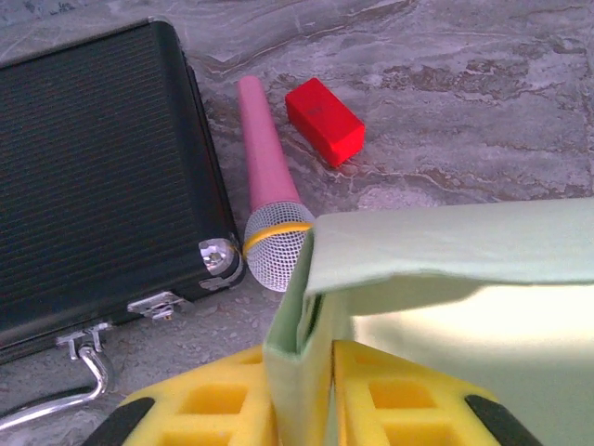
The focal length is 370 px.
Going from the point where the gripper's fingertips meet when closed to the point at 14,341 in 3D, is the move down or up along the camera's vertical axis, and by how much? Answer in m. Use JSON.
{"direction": "down", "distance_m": 0.030}

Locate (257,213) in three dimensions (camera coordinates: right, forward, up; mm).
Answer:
(-27, 223, 6)

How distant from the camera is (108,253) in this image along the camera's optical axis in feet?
0.65

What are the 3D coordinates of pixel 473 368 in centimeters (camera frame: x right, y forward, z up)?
(5.9, 12.4, -5.0)

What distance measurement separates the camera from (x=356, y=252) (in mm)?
75

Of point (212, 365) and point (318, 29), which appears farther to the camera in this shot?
point (318, 29)

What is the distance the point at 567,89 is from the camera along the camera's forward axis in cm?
28.9

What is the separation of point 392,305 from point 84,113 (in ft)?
0.75

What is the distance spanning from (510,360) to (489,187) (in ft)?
0.56

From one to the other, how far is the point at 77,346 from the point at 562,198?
334 mm

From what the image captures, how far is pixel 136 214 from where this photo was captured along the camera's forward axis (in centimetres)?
20.5

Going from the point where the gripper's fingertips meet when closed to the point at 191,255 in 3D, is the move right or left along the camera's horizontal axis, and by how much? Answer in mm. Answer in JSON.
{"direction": "left", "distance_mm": 60}

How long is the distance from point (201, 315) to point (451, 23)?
1.070ft

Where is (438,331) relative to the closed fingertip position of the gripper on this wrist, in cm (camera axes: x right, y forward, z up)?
(4.4, 2.6, 0.0)

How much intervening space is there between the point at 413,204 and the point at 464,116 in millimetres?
90

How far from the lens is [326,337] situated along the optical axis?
7.7cm

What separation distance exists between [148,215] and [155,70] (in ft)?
0.35

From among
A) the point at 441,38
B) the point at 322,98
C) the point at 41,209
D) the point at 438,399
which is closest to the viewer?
the point at 438,399

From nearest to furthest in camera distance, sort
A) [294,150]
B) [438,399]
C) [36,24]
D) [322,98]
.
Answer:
[438,399]
[322,98]
[294,150]
[36,24]

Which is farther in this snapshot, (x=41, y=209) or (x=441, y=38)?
(x=441, y=38)

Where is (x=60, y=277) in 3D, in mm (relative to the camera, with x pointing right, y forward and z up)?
(-131, 195, -29)

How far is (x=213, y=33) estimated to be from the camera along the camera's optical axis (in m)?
0.35

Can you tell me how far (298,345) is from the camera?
0.205 feet

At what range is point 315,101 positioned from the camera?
0.879ft

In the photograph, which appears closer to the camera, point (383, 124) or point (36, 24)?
point (383, 124)

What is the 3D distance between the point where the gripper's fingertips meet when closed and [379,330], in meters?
0.03

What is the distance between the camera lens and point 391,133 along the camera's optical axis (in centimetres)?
28.8
